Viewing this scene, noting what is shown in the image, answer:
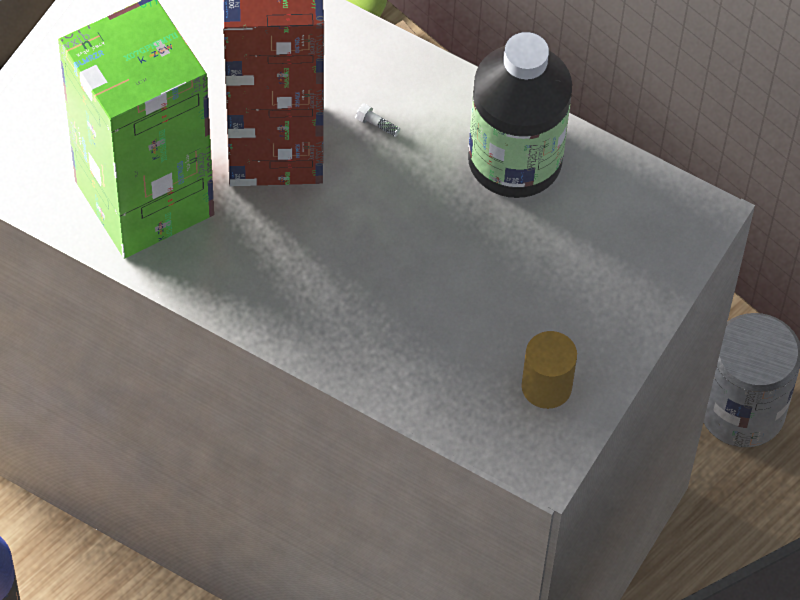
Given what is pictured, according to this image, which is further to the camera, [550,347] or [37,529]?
[37,529]

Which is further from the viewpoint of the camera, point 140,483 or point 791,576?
point 140,483

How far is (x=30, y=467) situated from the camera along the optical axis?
2630 mm

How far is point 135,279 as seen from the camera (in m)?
2.25

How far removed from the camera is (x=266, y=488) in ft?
7.87

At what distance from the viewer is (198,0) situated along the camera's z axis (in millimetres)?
2366

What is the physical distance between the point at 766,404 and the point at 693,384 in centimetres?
22.2

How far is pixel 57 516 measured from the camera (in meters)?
2.67

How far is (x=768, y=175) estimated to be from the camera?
3050 millimetres

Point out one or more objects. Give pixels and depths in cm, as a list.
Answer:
- box (274, 91): 218.2 cm

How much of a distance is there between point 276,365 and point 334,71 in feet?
0.81

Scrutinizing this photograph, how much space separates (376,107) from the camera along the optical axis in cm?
232.4

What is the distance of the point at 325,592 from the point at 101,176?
0.46 m

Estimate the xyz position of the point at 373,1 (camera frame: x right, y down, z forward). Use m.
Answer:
(-0.024, -0.268, 2.868)

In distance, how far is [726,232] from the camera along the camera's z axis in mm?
2280

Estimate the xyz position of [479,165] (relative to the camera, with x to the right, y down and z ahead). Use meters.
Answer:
(0.057, -0.096, 2.277)

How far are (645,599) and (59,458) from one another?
49.7 centimetres

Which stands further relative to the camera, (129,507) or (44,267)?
(129,507)
